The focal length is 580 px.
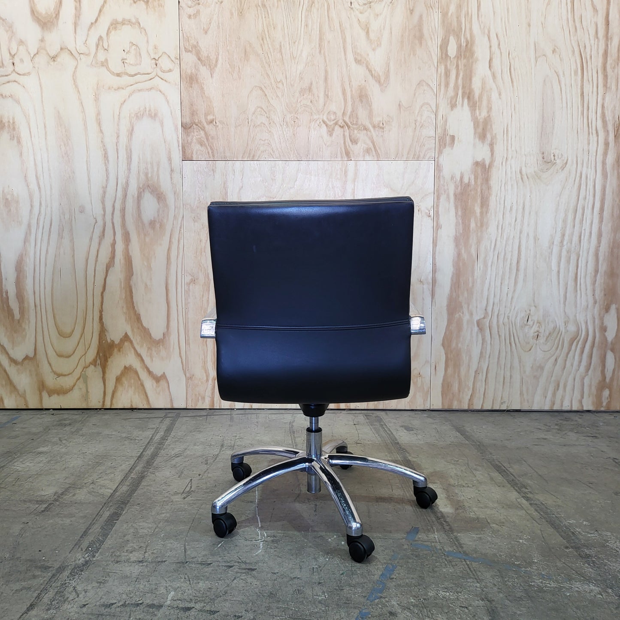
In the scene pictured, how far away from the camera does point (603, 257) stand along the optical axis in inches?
108

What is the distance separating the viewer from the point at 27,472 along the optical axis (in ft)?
6.90

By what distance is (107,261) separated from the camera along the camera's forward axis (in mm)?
2777

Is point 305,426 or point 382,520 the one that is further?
point 305,426

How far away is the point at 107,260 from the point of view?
9.11ft

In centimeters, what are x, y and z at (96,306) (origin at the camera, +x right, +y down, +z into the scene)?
(-103, -2, 280)

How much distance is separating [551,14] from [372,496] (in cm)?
227

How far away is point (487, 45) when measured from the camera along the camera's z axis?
2.65m

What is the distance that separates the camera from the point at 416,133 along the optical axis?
8.87 ft

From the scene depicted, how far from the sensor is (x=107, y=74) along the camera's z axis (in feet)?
8.80

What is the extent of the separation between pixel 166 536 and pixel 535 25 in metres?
2.61

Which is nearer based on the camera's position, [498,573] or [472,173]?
[498,573]

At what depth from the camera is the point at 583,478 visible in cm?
205

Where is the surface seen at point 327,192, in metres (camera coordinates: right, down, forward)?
(0.08, -0.56, 2.75)

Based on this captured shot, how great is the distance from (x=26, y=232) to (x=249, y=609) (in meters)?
2.16

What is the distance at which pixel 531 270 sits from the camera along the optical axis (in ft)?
9.10

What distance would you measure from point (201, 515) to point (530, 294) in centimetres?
186

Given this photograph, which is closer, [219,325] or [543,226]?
[219,325]

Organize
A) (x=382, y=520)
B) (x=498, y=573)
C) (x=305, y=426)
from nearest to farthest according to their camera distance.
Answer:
(x=498, y=573) < (x=382, y=520) < (x=305, y=426)

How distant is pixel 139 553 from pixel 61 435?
3.72 ft

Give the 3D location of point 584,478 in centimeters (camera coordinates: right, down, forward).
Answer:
(97, 60, 205)

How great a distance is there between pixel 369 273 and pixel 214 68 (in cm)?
169

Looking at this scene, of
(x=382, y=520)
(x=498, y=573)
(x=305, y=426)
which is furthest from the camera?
(x=305, y=426)
